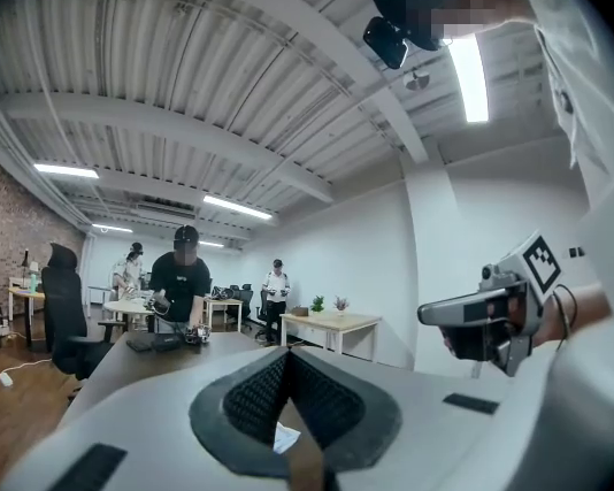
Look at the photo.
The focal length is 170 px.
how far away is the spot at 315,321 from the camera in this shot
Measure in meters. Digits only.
1.93
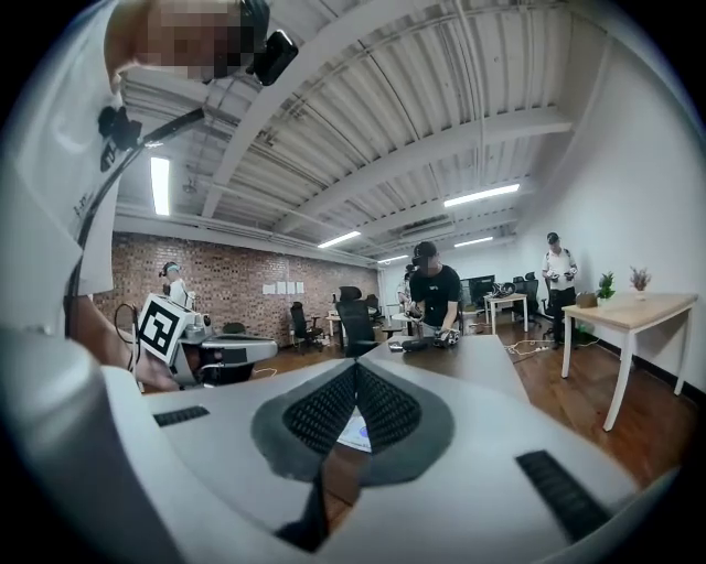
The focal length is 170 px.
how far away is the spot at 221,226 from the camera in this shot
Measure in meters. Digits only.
2.75
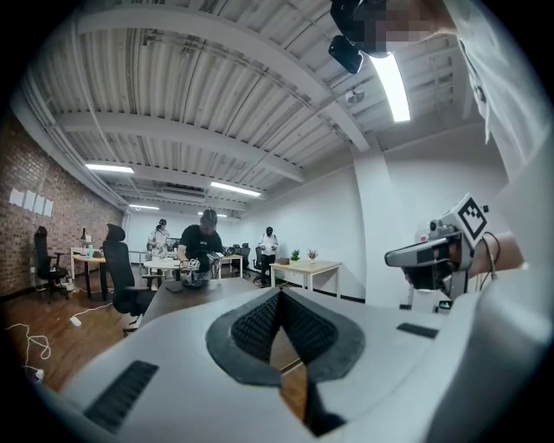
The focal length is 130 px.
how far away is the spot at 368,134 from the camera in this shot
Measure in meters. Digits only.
1.79
